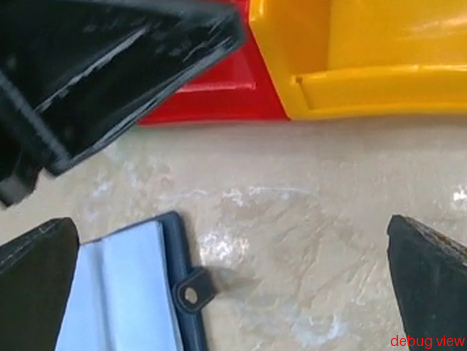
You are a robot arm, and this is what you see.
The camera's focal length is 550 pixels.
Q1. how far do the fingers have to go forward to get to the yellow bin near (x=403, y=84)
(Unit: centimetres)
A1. 11.9

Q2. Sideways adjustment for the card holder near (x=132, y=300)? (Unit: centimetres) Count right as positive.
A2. -7.0

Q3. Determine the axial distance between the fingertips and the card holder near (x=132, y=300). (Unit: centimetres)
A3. 9.0

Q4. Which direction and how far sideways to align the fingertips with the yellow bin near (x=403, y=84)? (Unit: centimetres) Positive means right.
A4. 8.4

